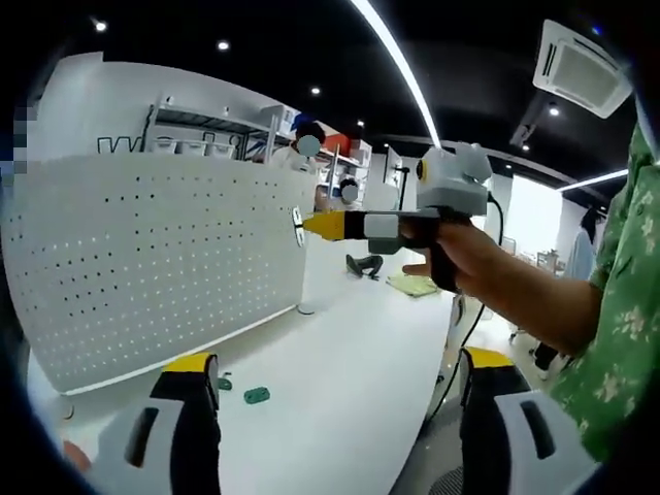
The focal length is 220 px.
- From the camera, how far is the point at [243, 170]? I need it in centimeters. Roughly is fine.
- 36 cm
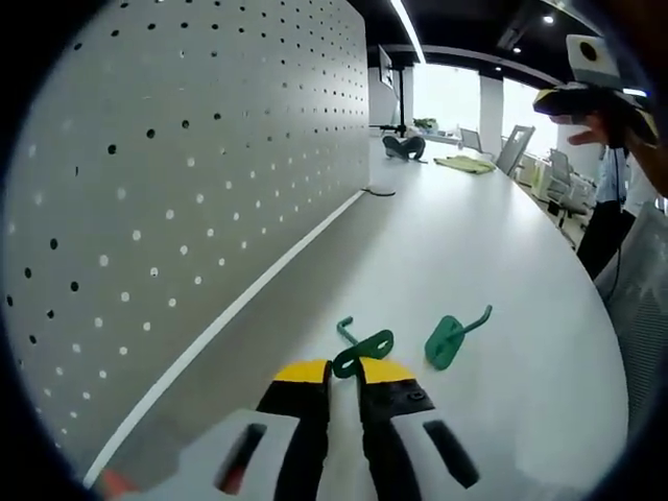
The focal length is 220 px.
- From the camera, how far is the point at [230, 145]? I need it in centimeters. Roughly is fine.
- 13 cm
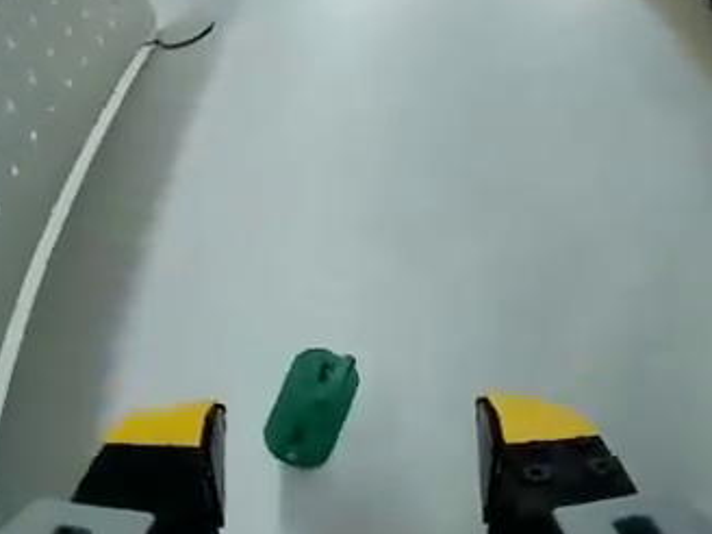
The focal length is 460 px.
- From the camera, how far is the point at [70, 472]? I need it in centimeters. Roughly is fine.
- 16 cm
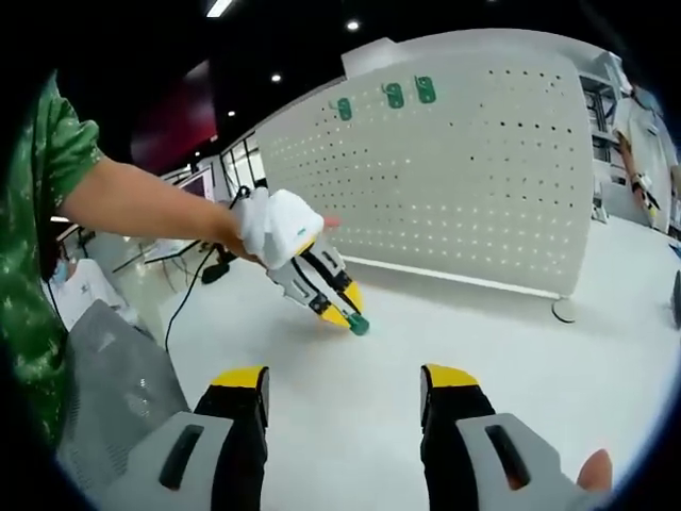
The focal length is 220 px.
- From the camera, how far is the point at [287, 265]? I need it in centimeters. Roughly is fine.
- 25 cm
